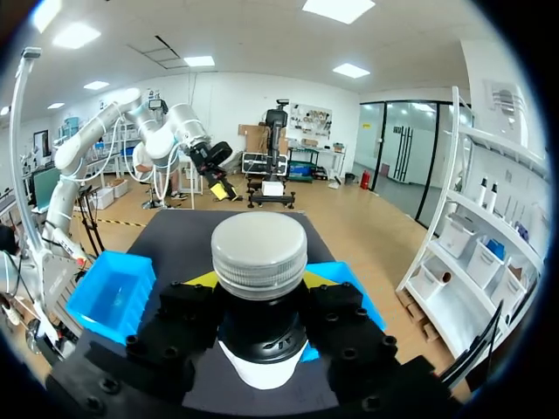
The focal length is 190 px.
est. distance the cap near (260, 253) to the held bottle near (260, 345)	0.2 ft
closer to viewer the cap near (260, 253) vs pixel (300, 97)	the cap near (260, 253)
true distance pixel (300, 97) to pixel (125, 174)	15.7 ft
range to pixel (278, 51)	7.8 ft
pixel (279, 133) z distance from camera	8.0 ft
